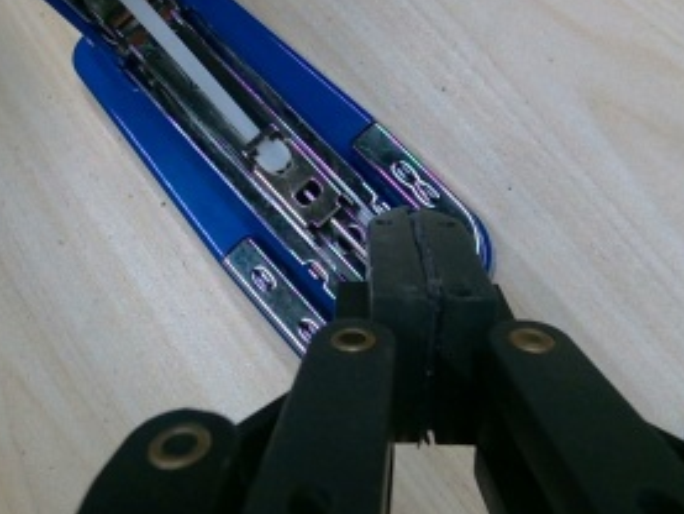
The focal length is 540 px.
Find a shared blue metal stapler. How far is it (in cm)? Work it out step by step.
Pixel: (280, 166)
Edges: (147, 164), (285, 44)
Apparent size = sqrt((285 - 147)**2 + (164 - 44)**2) = 183 px
Physical size ~ 5.1 cm
Distance = focal length * physical size / apparent size = 540 * 5.1 / 183 = 15.0 cm
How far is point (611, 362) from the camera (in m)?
0.135
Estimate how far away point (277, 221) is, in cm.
13.8
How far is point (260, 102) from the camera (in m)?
0.144
